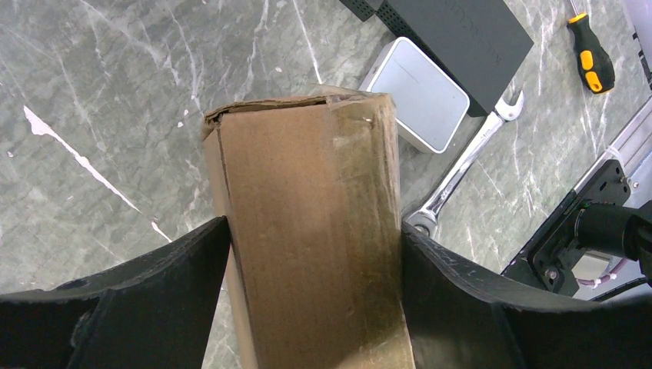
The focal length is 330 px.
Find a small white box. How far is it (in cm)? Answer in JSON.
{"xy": [419, 95], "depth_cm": 31.2}
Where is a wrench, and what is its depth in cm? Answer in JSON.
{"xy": [462, 166], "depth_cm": 36.4}
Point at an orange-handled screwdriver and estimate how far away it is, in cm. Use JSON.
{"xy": [591, 54], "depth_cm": 39.6}
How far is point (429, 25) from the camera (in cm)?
30.5
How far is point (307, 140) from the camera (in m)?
0.110
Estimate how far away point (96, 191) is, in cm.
24.6
